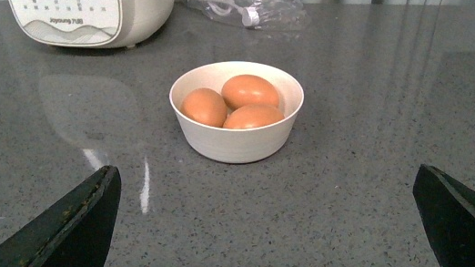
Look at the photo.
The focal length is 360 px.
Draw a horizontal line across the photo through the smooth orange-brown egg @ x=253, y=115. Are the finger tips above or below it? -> below
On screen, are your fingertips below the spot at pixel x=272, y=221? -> no
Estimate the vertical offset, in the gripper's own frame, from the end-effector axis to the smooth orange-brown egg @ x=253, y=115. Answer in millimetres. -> 91 millimetres down
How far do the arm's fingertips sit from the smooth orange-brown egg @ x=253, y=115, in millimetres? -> 192 millimetres
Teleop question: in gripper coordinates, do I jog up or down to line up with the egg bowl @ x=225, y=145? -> down
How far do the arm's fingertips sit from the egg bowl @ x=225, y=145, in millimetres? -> 185 millimetres
